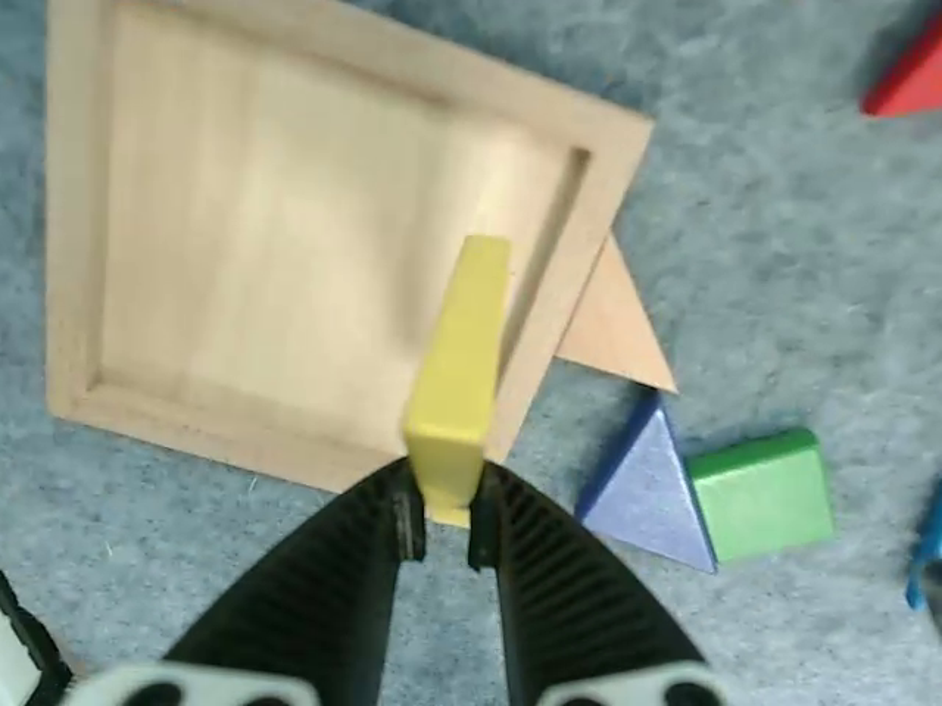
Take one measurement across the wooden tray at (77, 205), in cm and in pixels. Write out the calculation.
Real span ≈ 13.0 cm
Edges: (46, 245), (608, 245)
Span in pixels = 608 - 46 = 562 px
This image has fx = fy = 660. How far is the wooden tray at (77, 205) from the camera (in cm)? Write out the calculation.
Distance = focal length * real span / span in pixels = 660 * 13.0 / 562 = 15.3 cm
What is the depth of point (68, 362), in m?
0.17
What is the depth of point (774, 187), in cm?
15.3
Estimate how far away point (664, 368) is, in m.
0.17
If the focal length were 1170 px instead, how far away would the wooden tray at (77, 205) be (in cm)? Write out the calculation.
Distance = focal length * real span / span in pixels = 1170 * 13.0 / 562 = 27.1 cm
